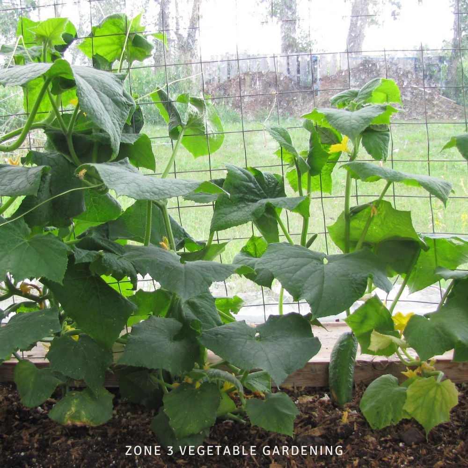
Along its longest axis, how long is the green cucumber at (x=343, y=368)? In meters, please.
Around 0.12 m long.
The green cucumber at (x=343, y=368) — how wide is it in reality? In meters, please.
Best guess: 0.04 m.
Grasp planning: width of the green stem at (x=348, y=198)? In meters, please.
About 0.01 m across.
